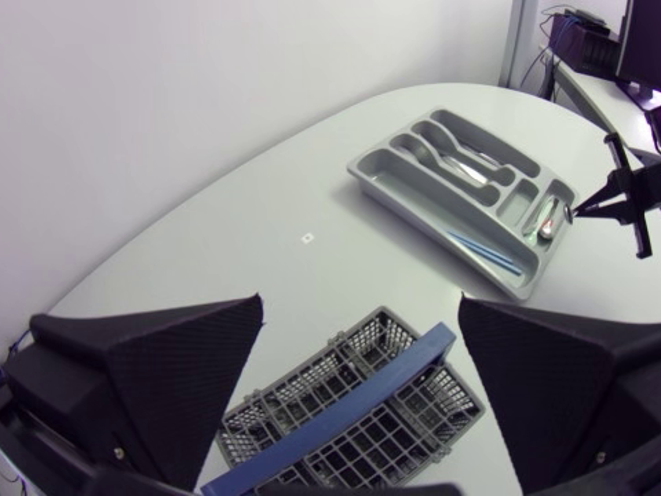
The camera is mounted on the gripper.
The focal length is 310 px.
Operator: How much deeper does the spot at (210,33) sit in the image than the spot at (555,349)?
A: 10.3 inches
B: 14.6 inches
C: 20.7 inches
D: 7.3 inches
Robot: B
Operator: Is the spot at (120,310) or is the spot at (493,354) the farther one from the camera?
A: the spot at (120,310)
B: the spot at (493,354)
Robot: A
Operator: Please report the distance between the lens and the spot at (263,245).
A: 14.3 inches
B: 20.4 inches
C: 10.0 inches
Robot: B
Operator: Estimate how far from the lens the spot at (354,265) is.
A: 46.9 inches
B: 74.3 inches
C: 29.6 inches
D: 18.6 inches
Robot: D
Operator: What's the camera's distance to the spot at (514,135)?
A: 7.6 inches
B: 13.4 inches
C: 41.8 inches
D: 23.7 inches
Robot: D
Operator: what is distance between the spot at (493,354) and the spot at (120,310)
A: 51.8 inches
B: 23.5 inches
Robot: B
Operator: Can you estimate how far the spot at (354,265) is from the spot at (514,135)?
A: 19.6 inches
B: 9.4 inches
Robot: A
Operator: Distance, the spot at (210,33) to the spot at (263,245)?
A: 15.4 inches
B: 3.3 inches
C: 5.5 inches
D: 9.2 inches
Robot: A
